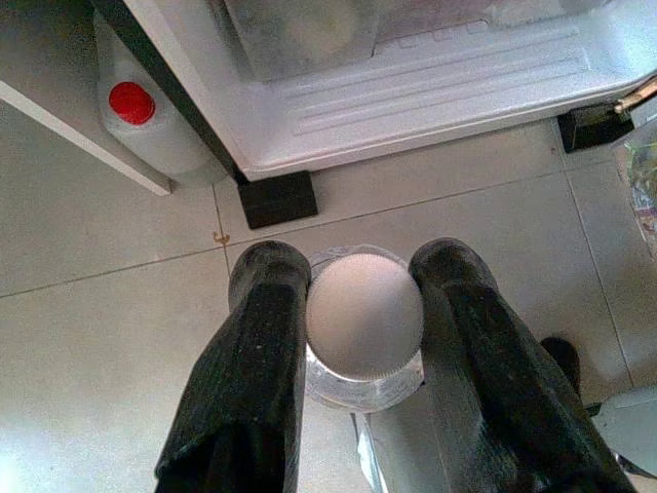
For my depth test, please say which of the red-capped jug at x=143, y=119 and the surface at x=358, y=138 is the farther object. the surface at x=358, y=138
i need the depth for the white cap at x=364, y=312 8.7 cm
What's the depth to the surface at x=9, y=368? 67.1 cm
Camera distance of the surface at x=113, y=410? 64.9 cm
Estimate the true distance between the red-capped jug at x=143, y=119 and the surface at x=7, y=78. 13.6 cm
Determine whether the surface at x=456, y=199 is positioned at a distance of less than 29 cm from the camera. no
